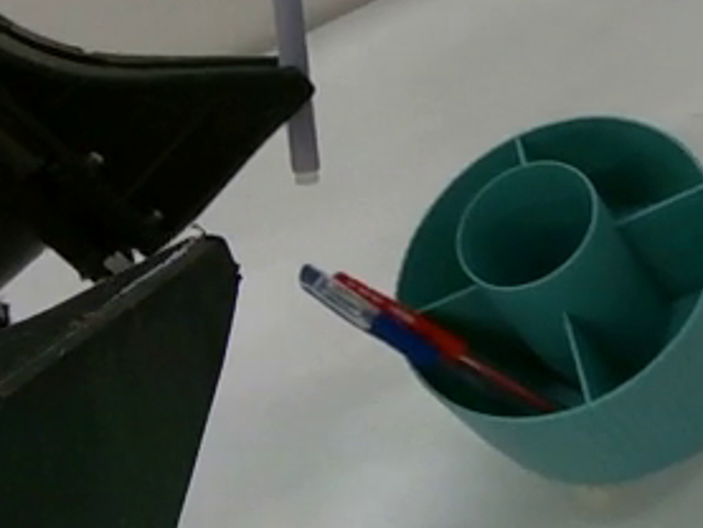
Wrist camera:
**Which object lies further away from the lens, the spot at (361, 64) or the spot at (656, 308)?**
the spot at (361, 64)

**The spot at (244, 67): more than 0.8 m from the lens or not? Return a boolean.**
false

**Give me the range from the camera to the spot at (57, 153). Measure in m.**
0.348 m

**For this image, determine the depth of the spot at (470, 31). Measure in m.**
0.674 m

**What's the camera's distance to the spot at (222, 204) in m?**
0.714 m

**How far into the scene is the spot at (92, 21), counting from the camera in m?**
0.767 m

